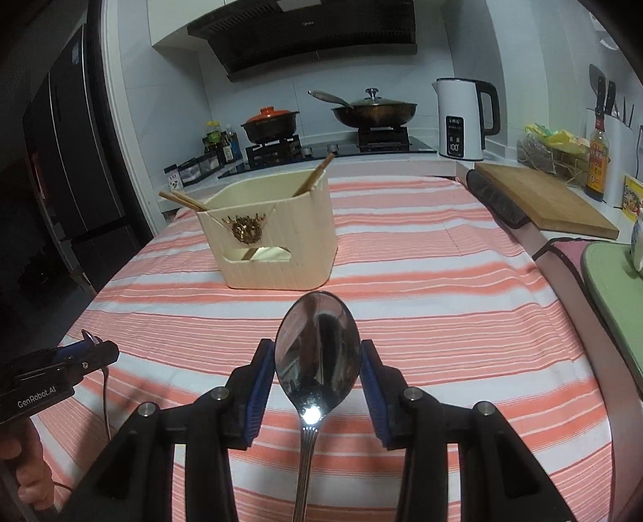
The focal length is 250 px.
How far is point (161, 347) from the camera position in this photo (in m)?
0.269

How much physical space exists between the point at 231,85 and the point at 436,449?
1.479 meters

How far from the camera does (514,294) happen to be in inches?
9.45

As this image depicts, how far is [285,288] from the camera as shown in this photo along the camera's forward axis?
1.081 feet

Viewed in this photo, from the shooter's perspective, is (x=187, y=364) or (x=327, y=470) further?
(x=187, y=364)

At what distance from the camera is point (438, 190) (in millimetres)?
543

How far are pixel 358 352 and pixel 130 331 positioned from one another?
15.02 inches

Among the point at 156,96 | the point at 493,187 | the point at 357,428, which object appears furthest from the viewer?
the point at 156,96

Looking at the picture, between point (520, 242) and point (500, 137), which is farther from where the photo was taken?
point (500, 137)

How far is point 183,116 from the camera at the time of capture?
915 millimetres

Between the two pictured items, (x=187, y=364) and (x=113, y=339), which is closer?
(x=187, y=364)

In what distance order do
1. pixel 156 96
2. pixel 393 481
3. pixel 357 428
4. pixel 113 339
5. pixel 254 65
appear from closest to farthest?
pixel 393 481, pixel 357 428, pixel 113 339, pixel 156 96, pixel 254 65

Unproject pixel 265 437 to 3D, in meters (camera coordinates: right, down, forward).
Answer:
(-0.046, 0.146, 0.170)

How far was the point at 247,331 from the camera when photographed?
27.8 cm

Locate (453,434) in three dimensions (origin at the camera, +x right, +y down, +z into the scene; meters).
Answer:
(0.043, 0.055, 0.059)

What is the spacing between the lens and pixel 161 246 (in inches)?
22.04

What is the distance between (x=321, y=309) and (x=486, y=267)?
0.936 ft

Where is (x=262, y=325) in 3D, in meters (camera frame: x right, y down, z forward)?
(-0.068, 0.075, 0.282)

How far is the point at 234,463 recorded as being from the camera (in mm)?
149

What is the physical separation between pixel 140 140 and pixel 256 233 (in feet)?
2.767

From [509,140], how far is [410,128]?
0.572 m

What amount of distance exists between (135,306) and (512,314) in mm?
564

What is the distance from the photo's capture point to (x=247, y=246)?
302 mm
